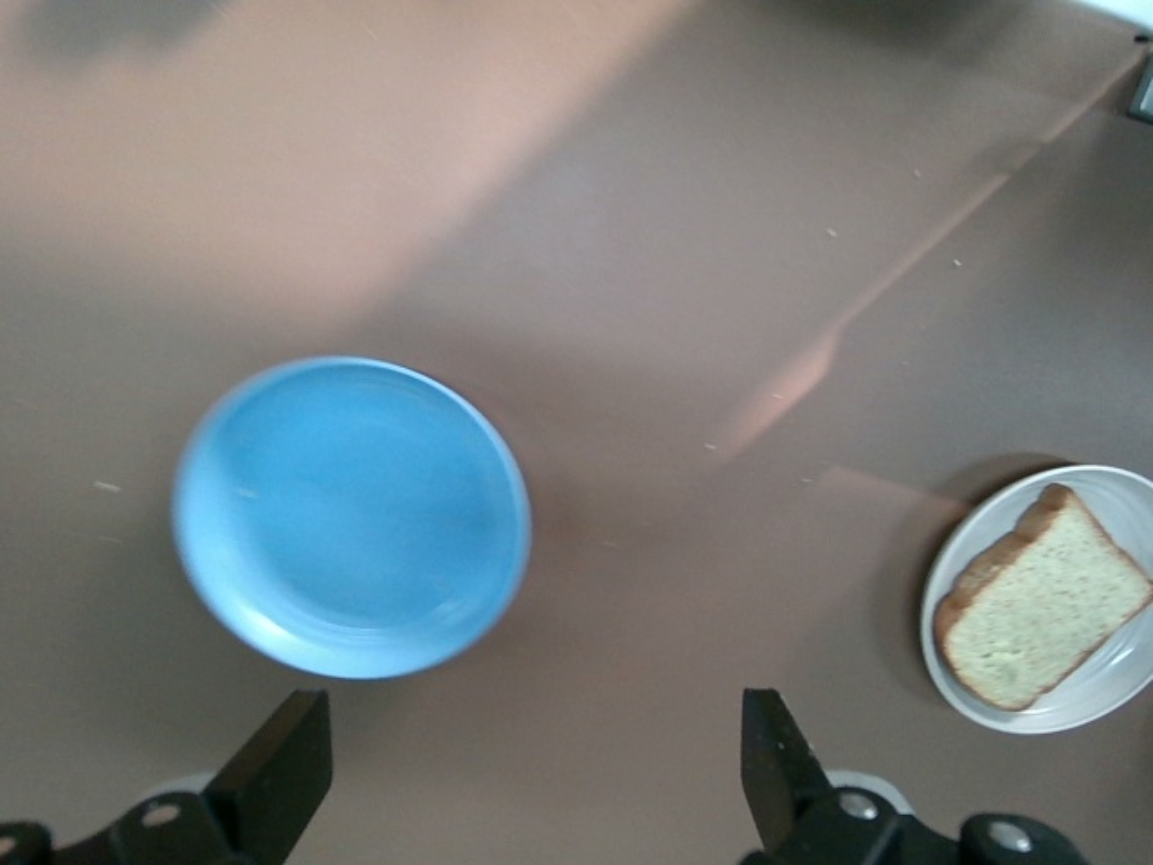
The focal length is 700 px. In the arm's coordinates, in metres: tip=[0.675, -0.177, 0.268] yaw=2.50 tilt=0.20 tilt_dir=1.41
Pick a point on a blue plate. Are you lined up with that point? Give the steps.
Blue plate: at (350, 516)
Going straight down, the gripper lands at: (523, 425)
Offset right in the image ≈ -0.109 m
Offset up in the image ≈ -0.050 m
Image right, in the arm's axes = (cos(yaw), sin(yaw)) = (cos(2.50), sin(2.50)) = (-0.801, 0.598)
Image up, in the arm's axes = (-sin(yaw), cos(yaw)) = (-0.598, -0.801)
Move = offset right × image right + offset up × image up = -0.109 × (-0.801, 0.598) + (-0.050) × (-0.598, -0.801) = (0.117, -0.025) m
New position = tip + move = (0.675, -0.177) + (0.117, -0.025) = (0.792, -0.202) m
Distance to move = √(0.117² + (-0.025)²) = 0.120 m
Lined up (within 0.02 m)? 0.120 ≥ 0.02, so no
